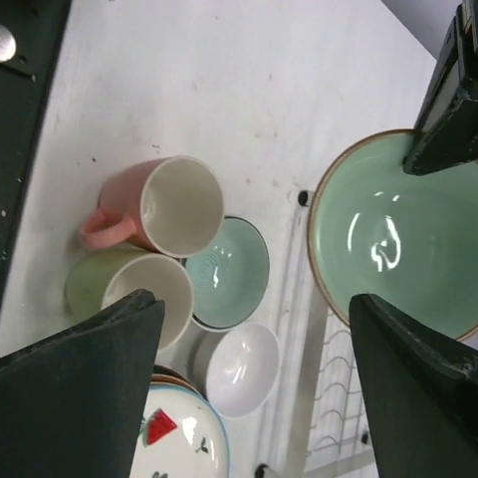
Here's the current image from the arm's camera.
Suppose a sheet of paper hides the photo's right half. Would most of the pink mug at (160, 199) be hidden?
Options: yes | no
no
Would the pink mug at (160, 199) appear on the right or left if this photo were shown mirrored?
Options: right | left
right
